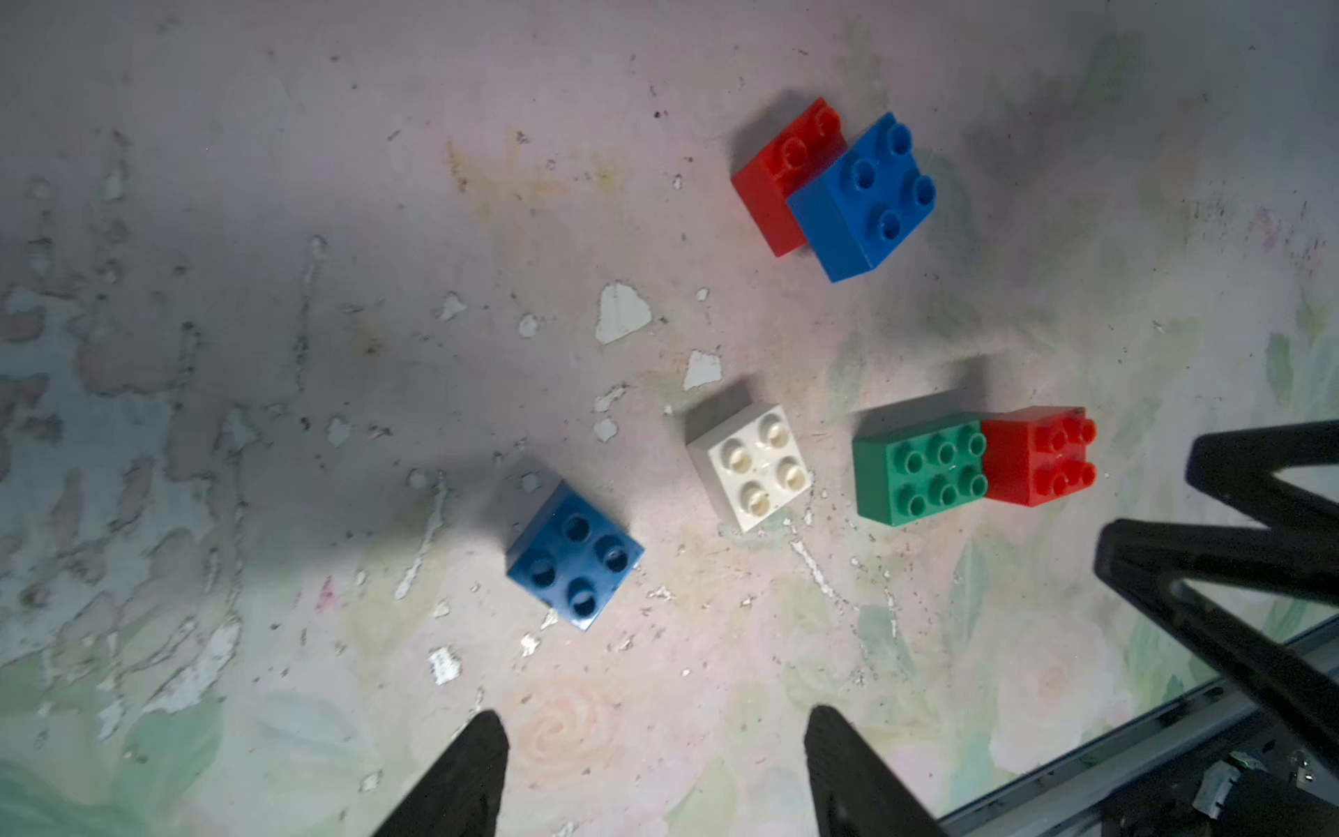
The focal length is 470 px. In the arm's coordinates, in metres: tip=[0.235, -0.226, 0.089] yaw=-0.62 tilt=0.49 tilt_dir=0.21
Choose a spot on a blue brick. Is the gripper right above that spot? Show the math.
Blue brick: at (867, 201)
Where the gripper would land: (597, 603)
Error right in the image ≈ 0.080 m
Error up in the image ≈ 0.114 m
Image right, in the arm's axes = (cos(yaw), sin(yaw)) = (cos(-0.62), sin(-0.62)) = (0.814, -0.581)
Image up, in the arm's axes = (-sin(yaw), cos(yaw)) = (0.581, 0.814)
Move = error right × image right + error up × image up = 0.080 × (0.814, -0.581) + 0.114 × (0.581, 0.814) = (0.131, 0.046) m
Target = tip + move = (0.235, -0.226) + (0.131, 0.046) = (0.366, -0.180) m
Length of the move = √(0.131² + 0.046²) = 0.139 m
Lined up (within 0.02 m)? 0.139 ≥ 0.02, so no
